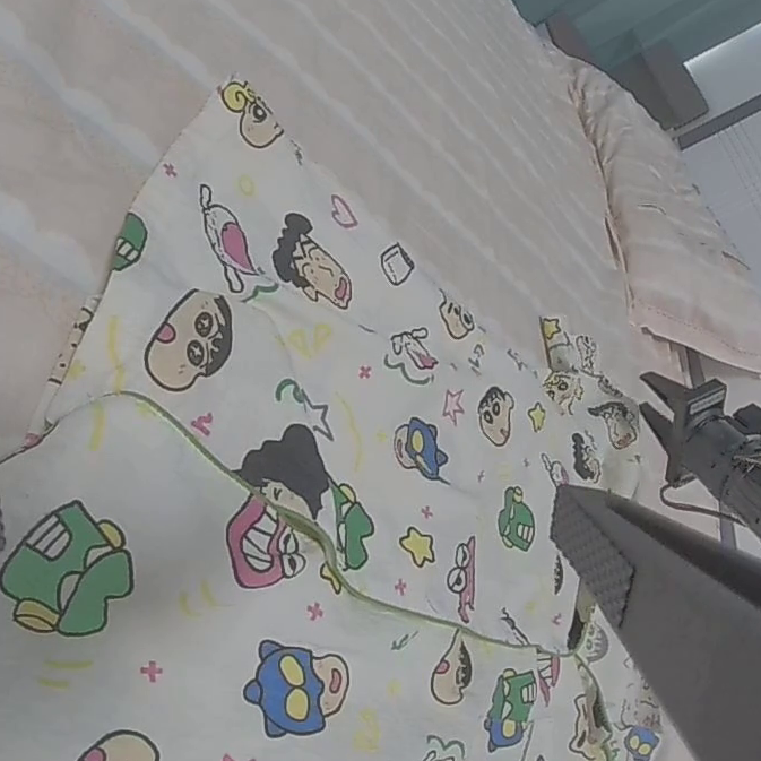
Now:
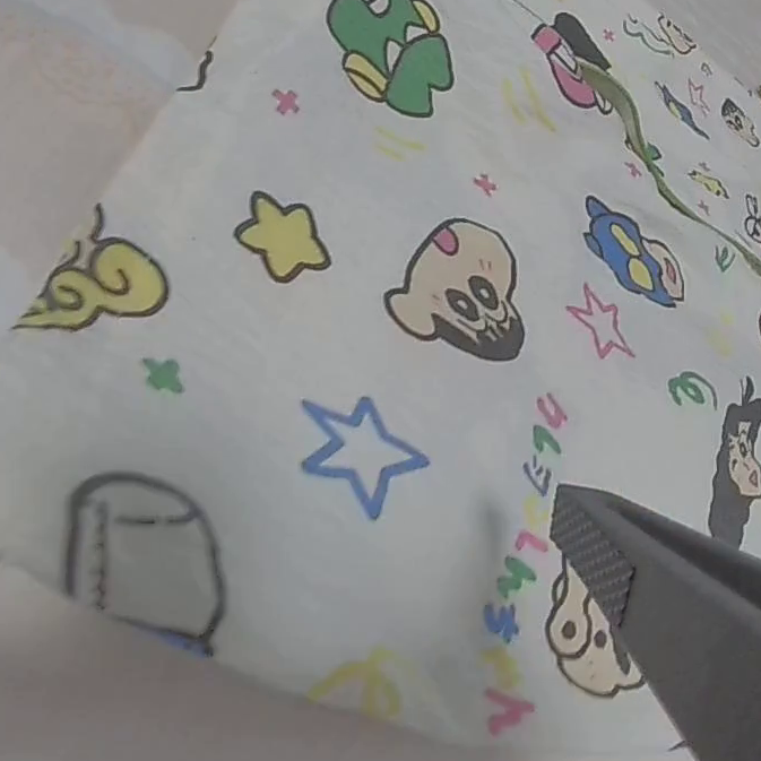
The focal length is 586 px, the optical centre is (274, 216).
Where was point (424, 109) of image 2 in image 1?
[98, 623]
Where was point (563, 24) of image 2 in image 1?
[289, 441]
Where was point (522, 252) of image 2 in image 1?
[169, 742]
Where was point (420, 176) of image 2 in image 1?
[83, 695]
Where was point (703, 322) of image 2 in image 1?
[356, 721]
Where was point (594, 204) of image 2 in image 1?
[267, 646]
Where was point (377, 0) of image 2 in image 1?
[55, 543]
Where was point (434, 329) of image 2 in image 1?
out of view
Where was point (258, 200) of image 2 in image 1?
out of view
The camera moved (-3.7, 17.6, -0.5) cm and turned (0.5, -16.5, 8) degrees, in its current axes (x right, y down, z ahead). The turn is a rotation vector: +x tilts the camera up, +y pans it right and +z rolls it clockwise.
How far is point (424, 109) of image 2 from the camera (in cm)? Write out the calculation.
Same point in image 1: (98, 623)
Lens distortion: too large to triangulate
Depth by eye: about 17.9 cm
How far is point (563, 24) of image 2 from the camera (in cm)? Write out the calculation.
Same point in image 1: (289, 441)
Lens distortion: too large to triangulate
Depth by eye: about 23.6 cm
